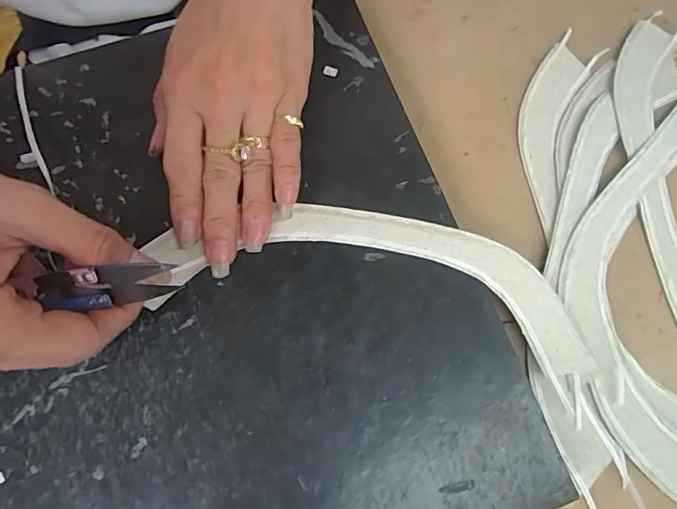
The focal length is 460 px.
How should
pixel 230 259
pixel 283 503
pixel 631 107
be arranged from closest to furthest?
pixel 283 503
pixel 230 259
pixel 631 107

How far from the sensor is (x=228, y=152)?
0.743ft

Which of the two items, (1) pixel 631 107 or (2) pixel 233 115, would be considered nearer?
(2) pixel 233 115

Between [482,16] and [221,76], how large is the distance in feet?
0.60

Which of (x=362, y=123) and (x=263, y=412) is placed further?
(x=362, y=123)

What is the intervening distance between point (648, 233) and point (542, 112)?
9.4 cm

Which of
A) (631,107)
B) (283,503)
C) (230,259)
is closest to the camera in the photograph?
(283,503)

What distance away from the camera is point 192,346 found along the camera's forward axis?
0.23 meters

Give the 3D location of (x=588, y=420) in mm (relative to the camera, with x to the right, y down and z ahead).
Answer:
(125, 82, 225)

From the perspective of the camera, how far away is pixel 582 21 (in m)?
0.28

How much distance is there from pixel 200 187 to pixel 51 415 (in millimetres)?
124

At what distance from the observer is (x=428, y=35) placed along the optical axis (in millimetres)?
284

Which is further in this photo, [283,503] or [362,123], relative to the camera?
[362,123]

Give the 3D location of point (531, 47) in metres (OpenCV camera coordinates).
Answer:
(0.126, -0.134, 0.283)

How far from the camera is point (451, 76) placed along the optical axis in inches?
10.97

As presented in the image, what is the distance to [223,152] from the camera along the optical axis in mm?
227

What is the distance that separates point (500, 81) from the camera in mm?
279

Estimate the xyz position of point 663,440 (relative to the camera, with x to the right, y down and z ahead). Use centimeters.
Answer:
(16.1, 9.2, 22.0)

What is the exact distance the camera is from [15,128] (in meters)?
0.27

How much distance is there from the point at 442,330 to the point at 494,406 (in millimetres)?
42

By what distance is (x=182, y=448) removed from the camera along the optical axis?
0.726ft

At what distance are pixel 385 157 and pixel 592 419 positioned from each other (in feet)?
0.56

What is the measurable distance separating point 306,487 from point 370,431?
0.120 ft
